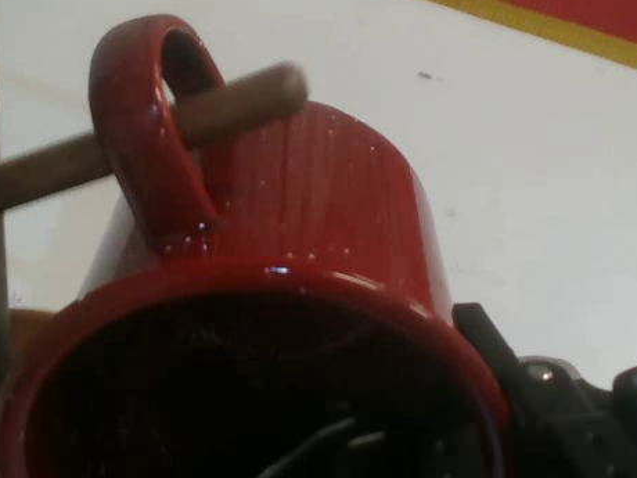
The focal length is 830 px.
### Estimate how far from the lens the wooden peg at pixel x=194, y=122 is.
153 mm.

### Estimate how far from the lens the point at x=443, y=214 is.
406 mm.

### Estimate how far from the lens the point at x=189, y=281 is.
123 mm.

### Estimate how far from the lens the point at x=614, y=173 is.
458 mm.

